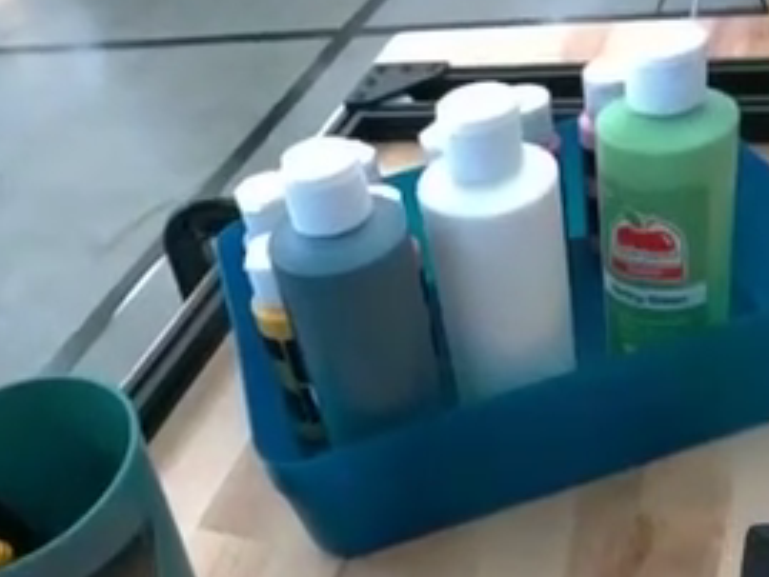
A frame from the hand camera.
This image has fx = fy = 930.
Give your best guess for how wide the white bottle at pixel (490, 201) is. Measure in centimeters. 4.4 centimeters
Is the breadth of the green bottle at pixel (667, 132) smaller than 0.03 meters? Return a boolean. false
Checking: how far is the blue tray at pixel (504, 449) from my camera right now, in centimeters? 35.7 centimeters
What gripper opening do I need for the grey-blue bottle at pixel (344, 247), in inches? 1.8 inches
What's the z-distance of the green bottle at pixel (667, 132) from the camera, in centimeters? 31.4 centimeters
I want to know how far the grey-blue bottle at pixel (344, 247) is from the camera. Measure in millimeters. 301 millimeters
